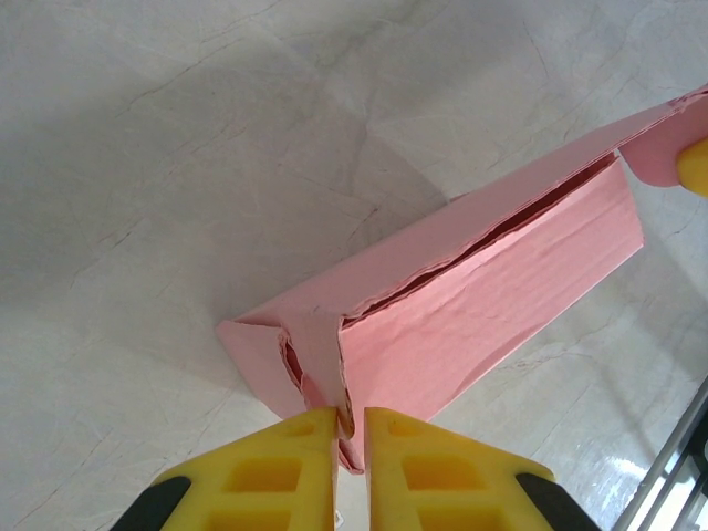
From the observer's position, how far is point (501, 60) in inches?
11.59

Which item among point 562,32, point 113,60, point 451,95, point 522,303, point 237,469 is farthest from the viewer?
point 562,32

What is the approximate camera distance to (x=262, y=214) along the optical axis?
21.3 cm

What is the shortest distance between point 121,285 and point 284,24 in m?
0.156

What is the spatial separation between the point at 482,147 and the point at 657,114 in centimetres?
14.1

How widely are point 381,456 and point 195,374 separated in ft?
0.478

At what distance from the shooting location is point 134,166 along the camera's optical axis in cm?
19.0

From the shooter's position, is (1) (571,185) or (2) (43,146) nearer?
(1) (571,185)

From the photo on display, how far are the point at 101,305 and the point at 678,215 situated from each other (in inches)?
17.26

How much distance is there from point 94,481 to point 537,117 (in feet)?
1.086

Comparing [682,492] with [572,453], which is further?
[682,492]

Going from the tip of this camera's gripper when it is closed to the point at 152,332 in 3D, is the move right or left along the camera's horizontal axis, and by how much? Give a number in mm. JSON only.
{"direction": "left", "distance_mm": 85}

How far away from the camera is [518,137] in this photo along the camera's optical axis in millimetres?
294

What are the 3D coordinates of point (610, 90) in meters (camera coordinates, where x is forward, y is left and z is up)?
(0.345, -0.211, 0.142)

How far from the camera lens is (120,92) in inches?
7.48

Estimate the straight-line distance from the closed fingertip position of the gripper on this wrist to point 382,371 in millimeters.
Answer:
23

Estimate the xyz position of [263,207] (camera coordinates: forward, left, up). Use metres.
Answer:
(0.214, 0.041, 0.029)

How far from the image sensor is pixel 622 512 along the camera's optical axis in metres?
0.308

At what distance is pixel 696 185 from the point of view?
0.493ft

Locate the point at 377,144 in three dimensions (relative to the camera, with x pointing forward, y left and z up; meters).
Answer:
(0.245, -0.017, 0.069)

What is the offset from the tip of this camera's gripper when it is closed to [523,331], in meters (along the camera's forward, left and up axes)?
(0.047, -0.056, 0.014)

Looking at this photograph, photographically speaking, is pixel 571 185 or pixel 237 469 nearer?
pixel 237 469

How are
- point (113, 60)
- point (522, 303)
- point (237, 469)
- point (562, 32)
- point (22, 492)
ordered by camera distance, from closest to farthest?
point (237, 469), point (522, 303), point (22, 492), point (113, 60), point (562, 32)

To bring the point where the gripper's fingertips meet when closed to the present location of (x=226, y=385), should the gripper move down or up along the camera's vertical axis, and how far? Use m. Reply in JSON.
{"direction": "down", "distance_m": 0.019}

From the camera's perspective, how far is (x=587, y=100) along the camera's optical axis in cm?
33.1

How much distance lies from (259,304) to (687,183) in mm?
179

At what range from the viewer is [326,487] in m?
0.062
